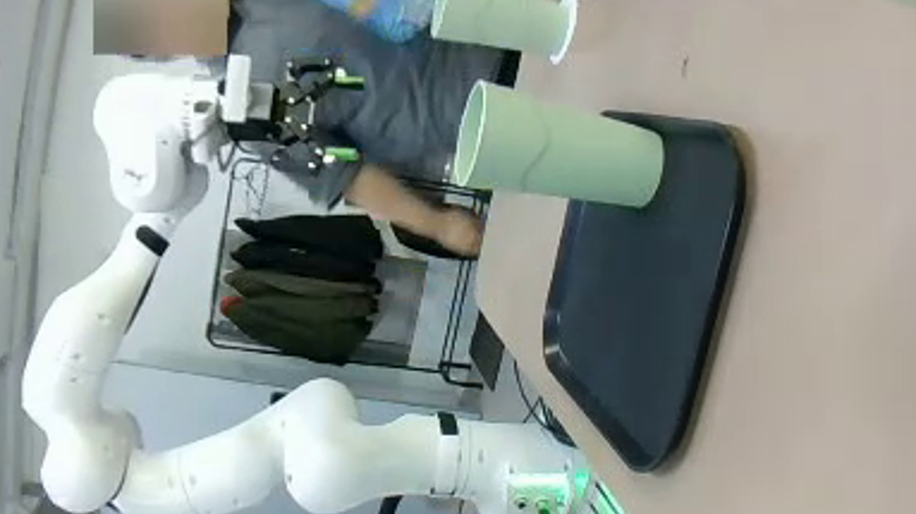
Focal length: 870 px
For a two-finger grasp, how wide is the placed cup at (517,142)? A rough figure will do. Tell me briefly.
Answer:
About 7cm across.
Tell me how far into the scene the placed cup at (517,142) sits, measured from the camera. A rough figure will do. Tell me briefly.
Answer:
About 65cm from the camera.
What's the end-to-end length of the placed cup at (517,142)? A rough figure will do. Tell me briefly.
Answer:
Somewhere around 17cm.
